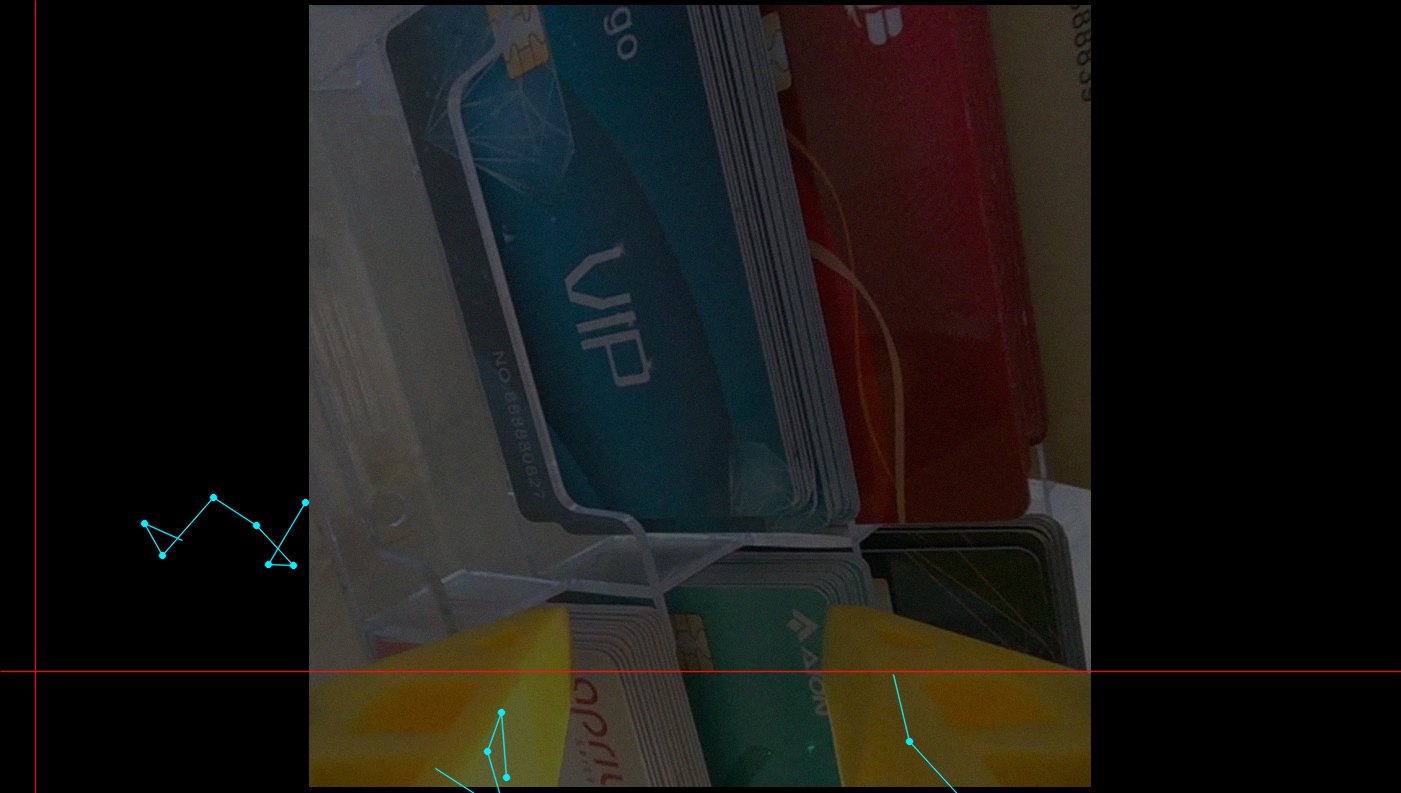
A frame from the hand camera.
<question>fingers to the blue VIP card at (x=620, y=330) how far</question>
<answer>4.7 cm</answer>
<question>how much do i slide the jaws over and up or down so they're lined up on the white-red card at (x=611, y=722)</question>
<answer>1.3 cm to the left; 1.6 cm down</answer>
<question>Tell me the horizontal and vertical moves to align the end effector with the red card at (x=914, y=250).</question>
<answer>3.1 cm to the right; 5.2 cm up</answer>
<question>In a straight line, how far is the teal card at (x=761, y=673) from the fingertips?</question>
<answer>1.7 cm</answer>
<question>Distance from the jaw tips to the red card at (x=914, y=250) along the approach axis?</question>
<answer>2.2 cm</answer>
